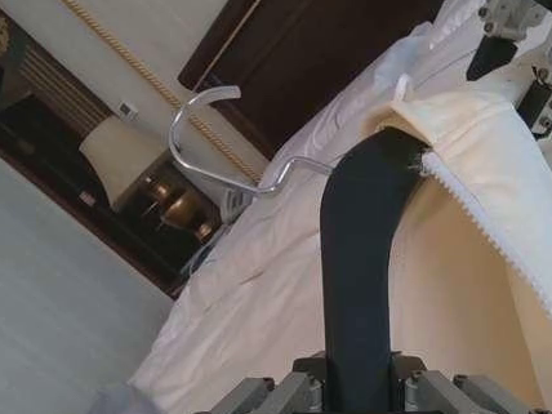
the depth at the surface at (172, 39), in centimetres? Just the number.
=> 223.7
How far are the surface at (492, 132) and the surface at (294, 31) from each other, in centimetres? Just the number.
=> 178.2
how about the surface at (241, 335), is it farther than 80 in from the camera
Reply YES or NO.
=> NO
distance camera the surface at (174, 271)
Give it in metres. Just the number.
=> 3.640
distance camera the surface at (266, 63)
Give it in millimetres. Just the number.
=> 2034
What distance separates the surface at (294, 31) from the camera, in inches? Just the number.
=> 74.6
